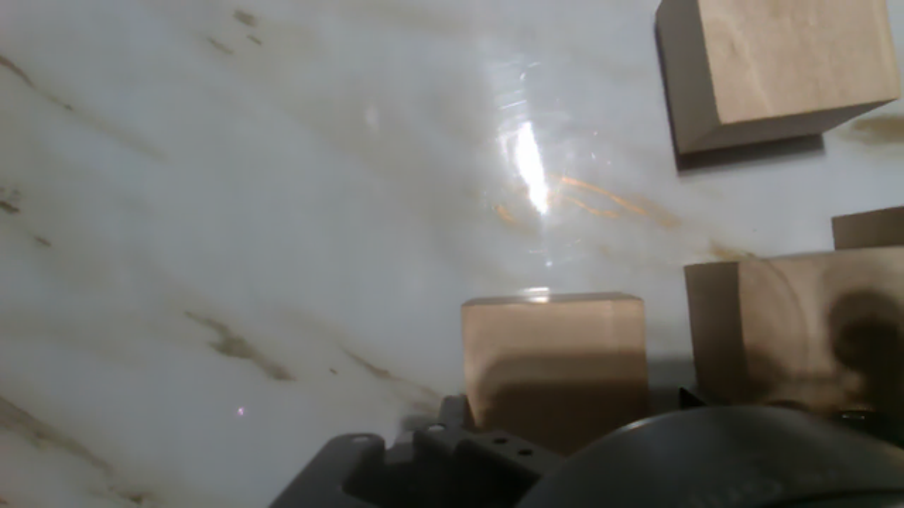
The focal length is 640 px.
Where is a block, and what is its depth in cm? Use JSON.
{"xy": [554, 346], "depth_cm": 21.1}
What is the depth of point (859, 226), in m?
0.24
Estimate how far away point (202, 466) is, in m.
0.28
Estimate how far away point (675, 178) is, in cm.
26.4
